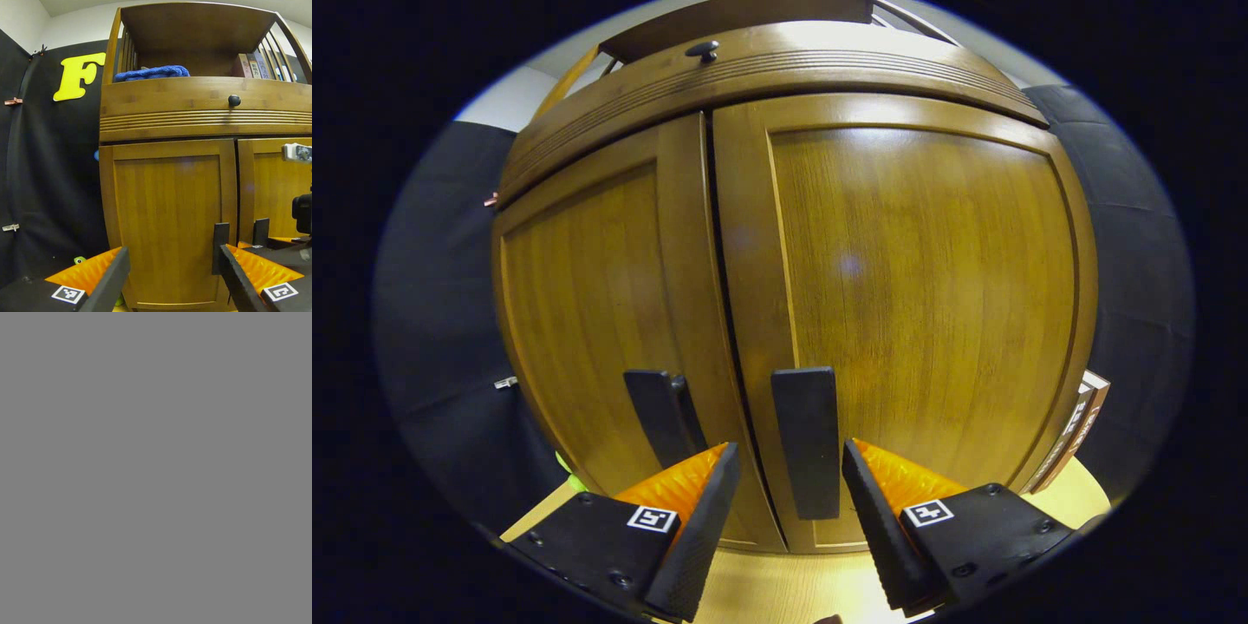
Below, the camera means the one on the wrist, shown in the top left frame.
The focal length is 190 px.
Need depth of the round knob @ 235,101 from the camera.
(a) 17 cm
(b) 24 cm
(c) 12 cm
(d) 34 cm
(d)
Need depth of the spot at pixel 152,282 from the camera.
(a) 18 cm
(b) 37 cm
(b)
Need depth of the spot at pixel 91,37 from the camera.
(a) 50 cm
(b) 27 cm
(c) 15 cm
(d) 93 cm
(d)
